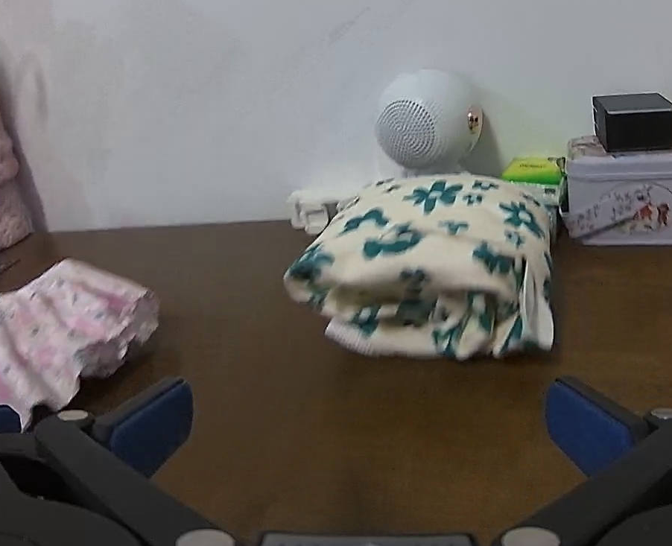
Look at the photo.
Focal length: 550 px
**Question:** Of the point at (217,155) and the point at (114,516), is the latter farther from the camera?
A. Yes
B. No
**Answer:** B

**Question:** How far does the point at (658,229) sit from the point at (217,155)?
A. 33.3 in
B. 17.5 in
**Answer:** B

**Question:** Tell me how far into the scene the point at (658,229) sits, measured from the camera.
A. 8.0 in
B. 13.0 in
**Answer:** B

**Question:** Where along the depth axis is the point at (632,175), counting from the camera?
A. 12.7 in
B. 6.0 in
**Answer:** A

